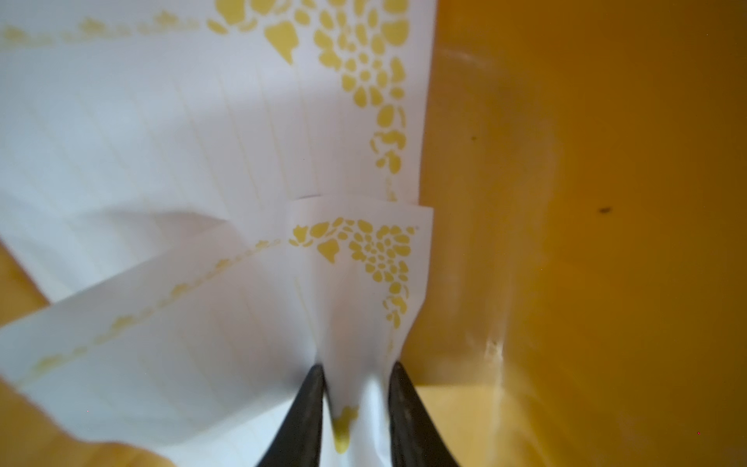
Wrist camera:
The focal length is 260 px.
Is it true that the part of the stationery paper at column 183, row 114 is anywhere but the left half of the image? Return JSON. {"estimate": "no"}
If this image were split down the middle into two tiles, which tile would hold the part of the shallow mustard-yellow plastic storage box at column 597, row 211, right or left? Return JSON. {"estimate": "right"}
